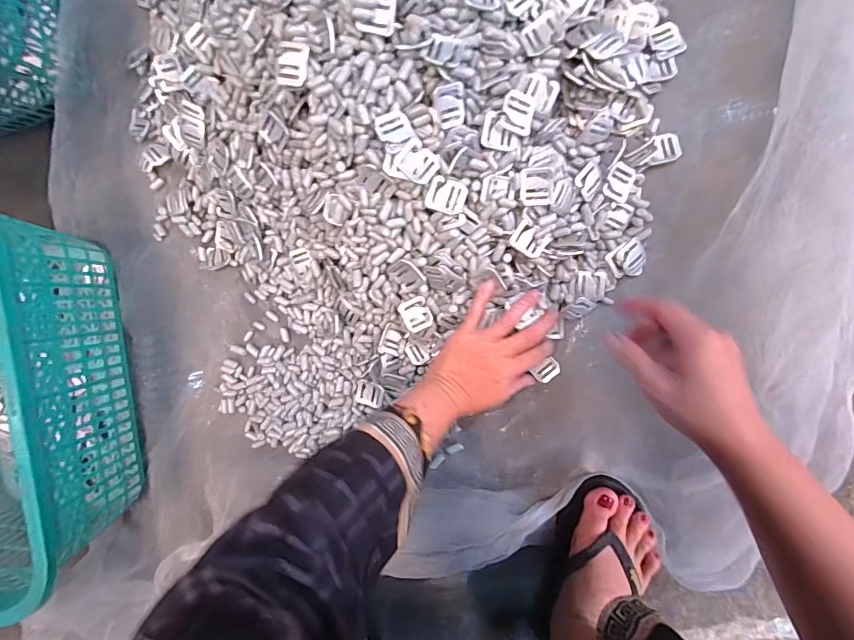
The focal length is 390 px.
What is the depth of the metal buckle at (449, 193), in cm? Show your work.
Edges: (427, 190), (465, 202)
Real size: about 3.7 cm
Apparent size = sqrt((465 - 427)^2 + (202 - 190)^2) = 40 px
Depth = focal length * real size / apparent size = 390 * 3.7 / 40 = 36.1 cm
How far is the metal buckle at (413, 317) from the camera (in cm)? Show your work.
Edges: (408, 299), (423, 330)
Real size: about 3.6 cm
Apparent size = sqrt((423 - 408)^2 + (330 - 299)^2) = 34 px
Depth = focal length * real size / apparent size = 390 * 3.6 / 34 = 41.3 cm
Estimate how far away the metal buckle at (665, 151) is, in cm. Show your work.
Edges: (651, 155), (682, 155)
Real size: about 3.2 cm
Apparent size = 682 - 651 = 31 px
Depth = focal length * real size / apparent size = 390 * 3.2 / 31 = 40.3 cm
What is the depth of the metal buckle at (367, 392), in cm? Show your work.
Edges: (355, 390), (383, 399)
Real size: about 3.5 cm
Apparent size = sqrt((383 - 355)^2 + (399 - 390)^2) = 29 px
Depth = focal length * real size / apparent size = 390 * 3.5 / 29 = 47.1 cm
